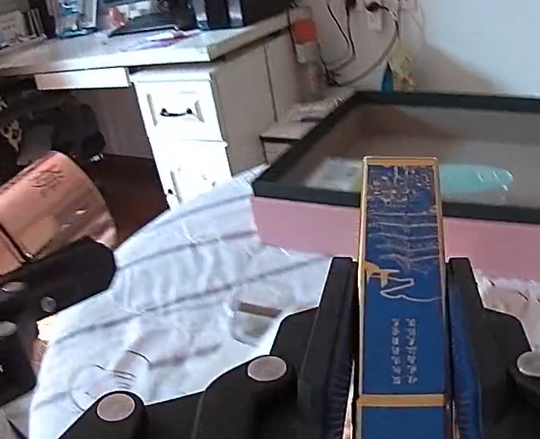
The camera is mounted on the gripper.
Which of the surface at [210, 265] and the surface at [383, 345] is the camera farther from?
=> The surface at [210, 265].
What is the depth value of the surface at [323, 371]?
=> Around 0.081 m.
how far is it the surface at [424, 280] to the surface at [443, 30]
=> Around 1.441 m.
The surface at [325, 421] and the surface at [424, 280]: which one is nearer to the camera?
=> The surface at [325, 421].
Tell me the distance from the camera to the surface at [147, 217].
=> Around 1.997 m.
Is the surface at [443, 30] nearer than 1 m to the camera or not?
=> No.
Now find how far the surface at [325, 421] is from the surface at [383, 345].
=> Around 0.025 m.
